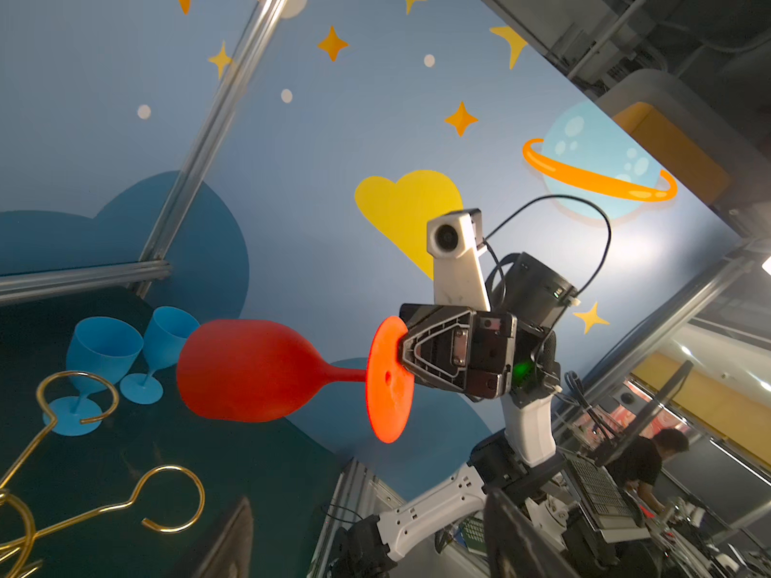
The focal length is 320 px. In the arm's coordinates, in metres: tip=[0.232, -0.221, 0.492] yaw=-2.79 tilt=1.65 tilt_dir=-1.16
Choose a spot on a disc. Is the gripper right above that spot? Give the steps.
Disc: pixel (389, 380)
Where the gripper would land: below the picture
Gap right in the picture ≈ 0.025 m
Gap up in the picture ≈ 0.106 m
Picture right, in the arm's axes = (cos(yaw), sin(yaw)) = (cos(-2.79), sin(-2.79)) = (-0.939, -0.344)
Picture up, in the arm's axes = (-sin(yaw), cos(yaw)) = (0.344, -0.939)
Move = gap right × picture right + gap up × picture up = 0.025 × (-0.939, -0.344) + 0.106 × (0.344, -0.939) = (0.013, -0.108) m
New position = tip + move = (0.232, -0.221) + (0.013, -0.108) = (0.245, -0.329) m
Distance to move = √(0.013² + (-0.108)²) = 0.109 m
Lined up (within 0.02 m)? 0.109 ≥ 0.02, so no
